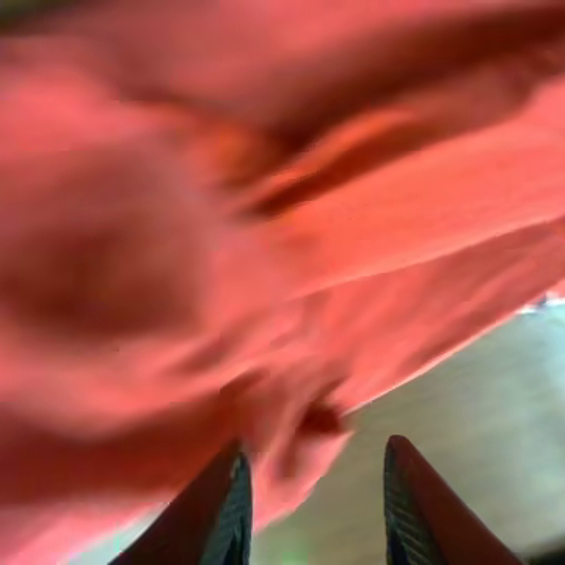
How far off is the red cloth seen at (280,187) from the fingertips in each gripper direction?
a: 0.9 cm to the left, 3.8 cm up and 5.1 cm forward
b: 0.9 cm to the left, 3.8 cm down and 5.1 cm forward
a
